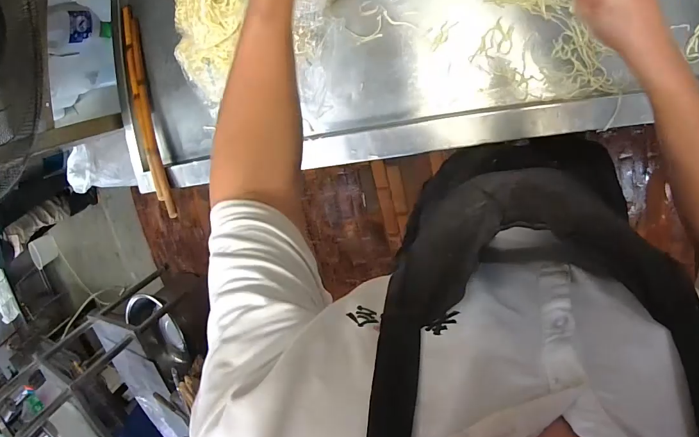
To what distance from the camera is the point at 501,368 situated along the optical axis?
20.2cm

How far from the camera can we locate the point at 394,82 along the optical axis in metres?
0.642

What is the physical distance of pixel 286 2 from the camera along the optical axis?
1.162ft

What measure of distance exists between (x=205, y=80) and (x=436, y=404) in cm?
70.5

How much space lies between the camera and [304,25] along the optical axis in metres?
0.582

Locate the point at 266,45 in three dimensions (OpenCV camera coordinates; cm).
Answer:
(-9.0, -16.5, 36.1)

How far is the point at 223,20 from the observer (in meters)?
0.620

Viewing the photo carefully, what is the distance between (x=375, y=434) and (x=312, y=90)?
1.787ft

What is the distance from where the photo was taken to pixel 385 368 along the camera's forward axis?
0.728 ft

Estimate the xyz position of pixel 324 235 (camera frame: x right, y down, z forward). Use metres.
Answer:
(-0.109, 0.072, 1.719)

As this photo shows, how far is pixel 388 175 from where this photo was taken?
5.168 feet

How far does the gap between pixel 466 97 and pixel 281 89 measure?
348 mm

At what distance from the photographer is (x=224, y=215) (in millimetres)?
358

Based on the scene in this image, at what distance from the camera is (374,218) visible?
165.5 centimetres

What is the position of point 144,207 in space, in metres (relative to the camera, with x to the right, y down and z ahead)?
(-1.227, -0.017, 2.109)
